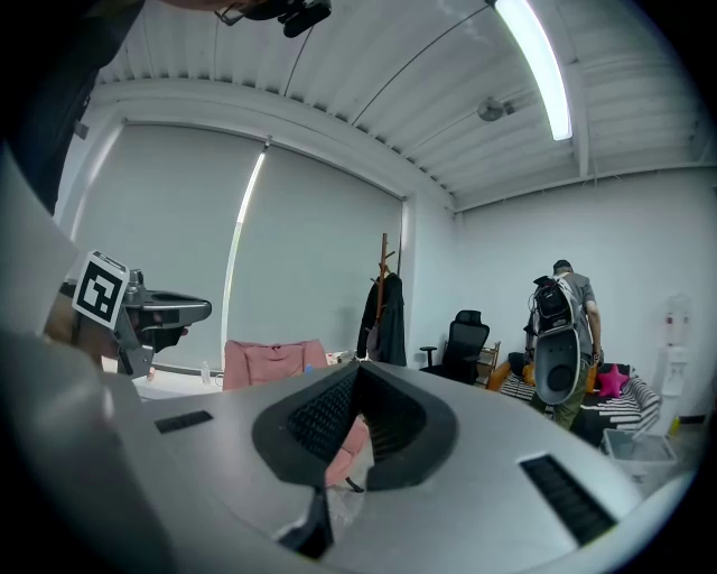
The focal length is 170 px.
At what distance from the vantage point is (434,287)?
223.7cm

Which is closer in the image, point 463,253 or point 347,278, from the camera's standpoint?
point 347,278

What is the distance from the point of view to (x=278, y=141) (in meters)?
1.352

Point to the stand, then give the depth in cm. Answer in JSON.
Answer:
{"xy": [383, 265], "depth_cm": 134.2}

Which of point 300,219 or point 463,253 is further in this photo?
point 463,253

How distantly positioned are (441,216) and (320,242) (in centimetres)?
198.4

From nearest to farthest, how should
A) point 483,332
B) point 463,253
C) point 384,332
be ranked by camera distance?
point 384,332 < point 483,332 < point 463,253

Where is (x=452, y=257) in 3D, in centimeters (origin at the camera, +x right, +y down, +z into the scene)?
(147.4, -40.2, 255.8)

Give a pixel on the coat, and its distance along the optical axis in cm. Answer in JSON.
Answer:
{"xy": [383, 323], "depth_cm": 110.9}

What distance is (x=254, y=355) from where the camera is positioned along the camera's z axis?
953mm

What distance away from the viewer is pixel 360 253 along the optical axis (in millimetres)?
1877

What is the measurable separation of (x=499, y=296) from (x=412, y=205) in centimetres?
177.6

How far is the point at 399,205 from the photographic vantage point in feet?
7.388

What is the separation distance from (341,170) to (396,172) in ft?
2.300

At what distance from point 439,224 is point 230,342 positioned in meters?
2.834

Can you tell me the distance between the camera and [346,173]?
5.977 ft

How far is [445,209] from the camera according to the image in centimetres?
254.2

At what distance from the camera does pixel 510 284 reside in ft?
6.260

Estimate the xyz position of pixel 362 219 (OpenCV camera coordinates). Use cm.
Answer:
(1.1, -73.4, 191.2)
